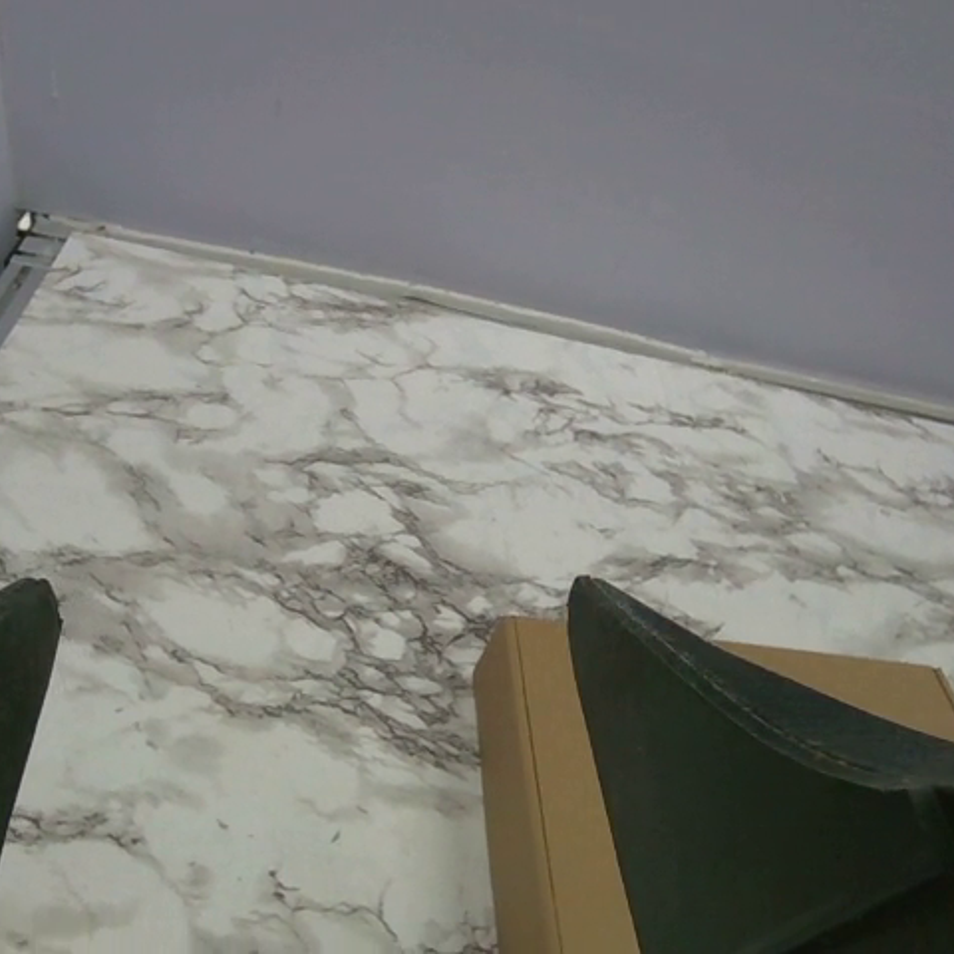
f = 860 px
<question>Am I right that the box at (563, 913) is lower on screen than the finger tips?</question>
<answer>Yes.</answer>
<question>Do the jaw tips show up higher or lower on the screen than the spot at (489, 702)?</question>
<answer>Higher.</answer>
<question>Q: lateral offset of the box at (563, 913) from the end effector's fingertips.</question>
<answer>Right by 9.5 cm.</answer>
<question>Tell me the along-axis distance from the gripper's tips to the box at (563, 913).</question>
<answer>1.1 cm.</answer>
